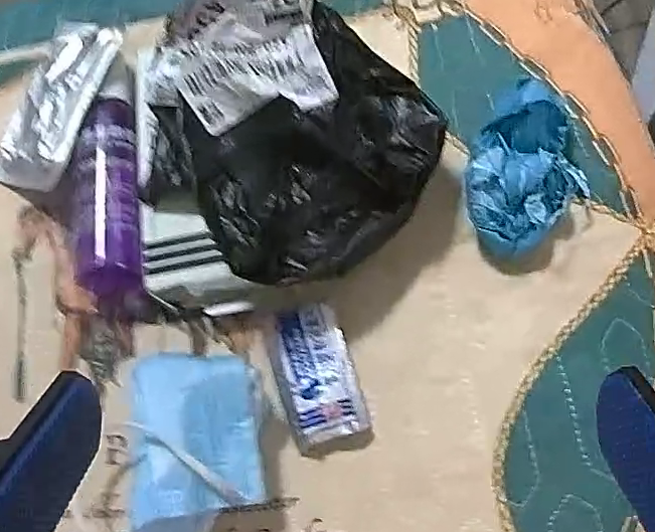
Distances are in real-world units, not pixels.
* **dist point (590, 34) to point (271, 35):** 0.172 metres.
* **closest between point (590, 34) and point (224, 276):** Point (224, 276).
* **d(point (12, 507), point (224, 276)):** 0.168 metres.
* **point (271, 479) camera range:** 0.228 metres.
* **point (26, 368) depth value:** 0.252 metres.
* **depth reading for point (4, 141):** 0.293 metres.
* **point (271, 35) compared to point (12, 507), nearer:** Point (12, 507).
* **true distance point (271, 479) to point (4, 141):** 0.219 metres.
